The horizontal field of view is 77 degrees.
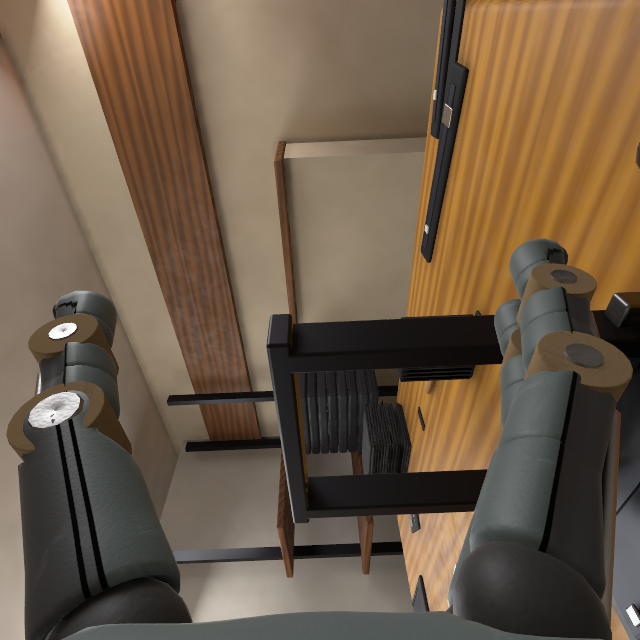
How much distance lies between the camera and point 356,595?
2.397 m

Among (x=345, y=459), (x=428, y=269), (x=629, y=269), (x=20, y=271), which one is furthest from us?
(x=345, y=459)

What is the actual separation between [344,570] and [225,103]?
2.699 metres

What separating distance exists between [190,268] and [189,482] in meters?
1.699

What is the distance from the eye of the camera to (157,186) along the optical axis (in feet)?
6.582

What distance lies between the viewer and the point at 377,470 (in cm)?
140.5

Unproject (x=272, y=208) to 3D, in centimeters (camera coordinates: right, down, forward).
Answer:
(-25.4, -59.7, 216.0)

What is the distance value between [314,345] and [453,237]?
621 millimetres

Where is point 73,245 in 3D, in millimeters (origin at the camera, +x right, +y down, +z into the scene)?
(-1293, -391, 2117)

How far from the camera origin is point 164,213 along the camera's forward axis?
2.091 m

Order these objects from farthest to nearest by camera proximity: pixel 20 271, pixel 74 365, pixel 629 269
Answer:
pixel 20 271, pixel 629 269, pixel 74 365

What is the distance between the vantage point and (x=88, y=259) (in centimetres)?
224.9

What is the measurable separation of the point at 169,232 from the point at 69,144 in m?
0.592

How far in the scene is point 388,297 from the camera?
2198 millimetres

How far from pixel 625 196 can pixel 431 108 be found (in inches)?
27.21

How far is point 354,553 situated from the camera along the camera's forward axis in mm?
2434

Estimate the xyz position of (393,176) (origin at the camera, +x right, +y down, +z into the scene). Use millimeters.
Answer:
(329, -642, 1805)

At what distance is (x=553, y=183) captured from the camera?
47.0cm

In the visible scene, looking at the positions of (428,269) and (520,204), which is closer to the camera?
(520,204)

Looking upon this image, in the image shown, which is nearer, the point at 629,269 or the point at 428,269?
the point at 629,269

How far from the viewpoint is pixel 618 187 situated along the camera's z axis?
1.212 ft

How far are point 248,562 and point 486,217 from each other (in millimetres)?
2661
